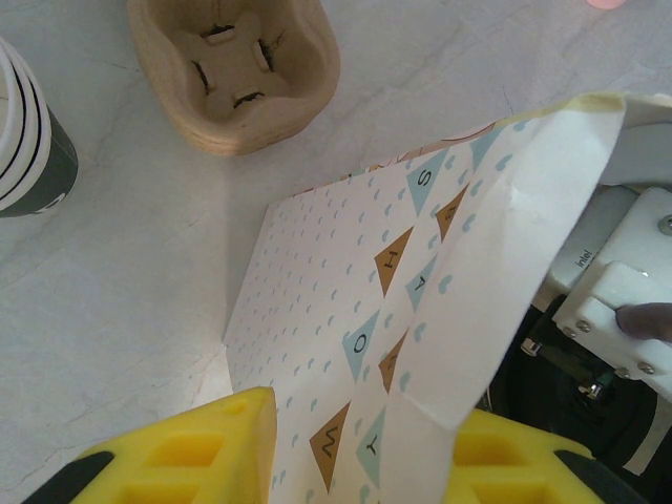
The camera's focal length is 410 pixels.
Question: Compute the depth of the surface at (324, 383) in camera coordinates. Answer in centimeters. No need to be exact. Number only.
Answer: 11

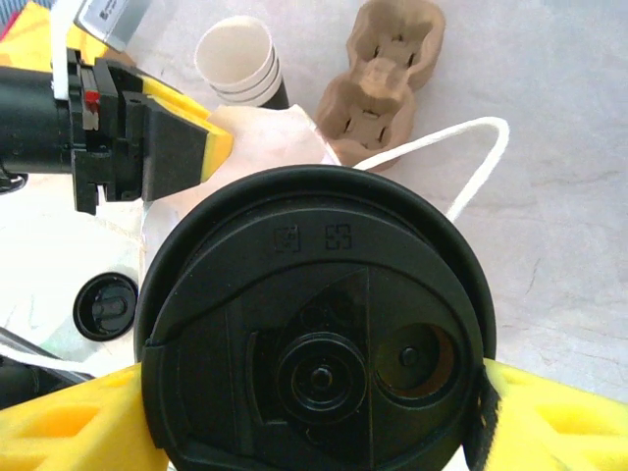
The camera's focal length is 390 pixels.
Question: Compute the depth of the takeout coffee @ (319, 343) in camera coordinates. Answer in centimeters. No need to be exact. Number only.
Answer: 7

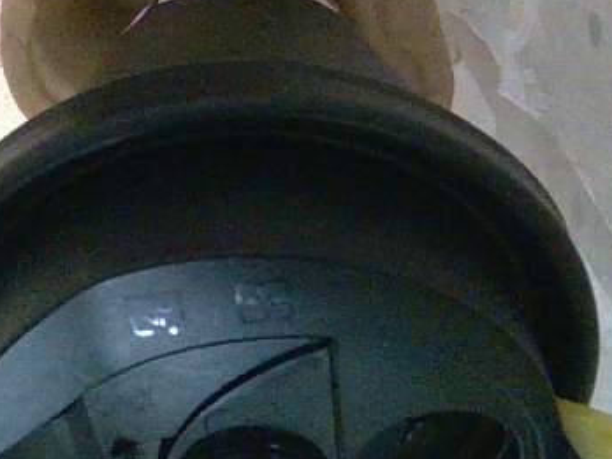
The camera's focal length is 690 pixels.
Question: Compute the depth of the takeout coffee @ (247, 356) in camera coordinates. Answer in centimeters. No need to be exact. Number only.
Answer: 6

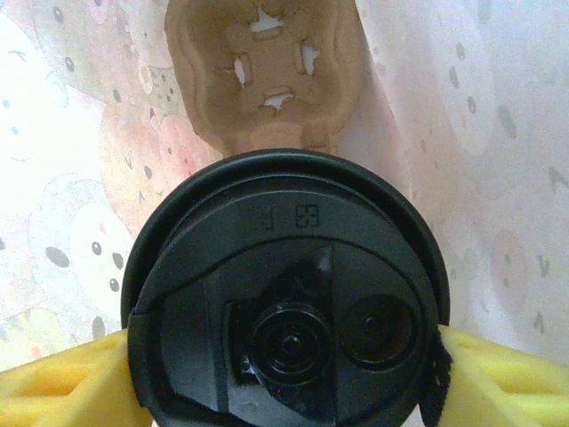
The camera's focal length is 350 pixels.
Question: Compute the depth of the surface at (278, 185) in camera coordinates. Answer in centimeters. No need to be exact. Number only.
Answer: 8

